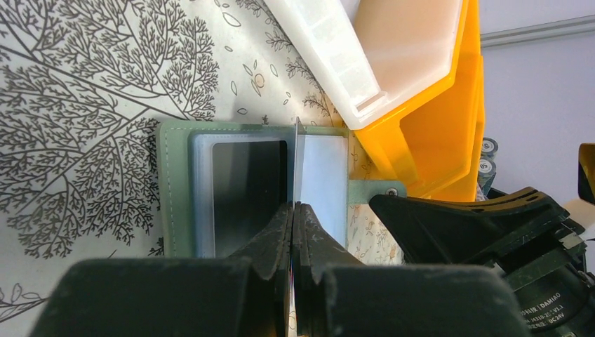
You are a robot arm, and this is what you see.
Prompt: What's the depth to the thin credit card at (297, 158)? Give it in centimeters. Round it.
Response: 17 centimeters

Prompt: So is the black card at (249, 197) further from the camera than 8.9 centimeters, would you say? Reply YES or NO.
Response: YES

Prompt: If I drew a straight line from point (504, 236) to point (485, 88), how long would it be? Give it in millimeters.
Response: 735 millimeters

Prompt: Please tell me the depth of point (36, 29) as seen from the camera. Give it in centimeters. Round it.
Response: 9 centimeters

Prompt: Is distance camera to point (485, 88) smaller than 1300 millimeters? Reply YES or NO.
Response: YES

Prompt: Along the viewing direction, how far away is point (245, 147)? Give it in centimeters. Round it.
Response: 14 centimeters

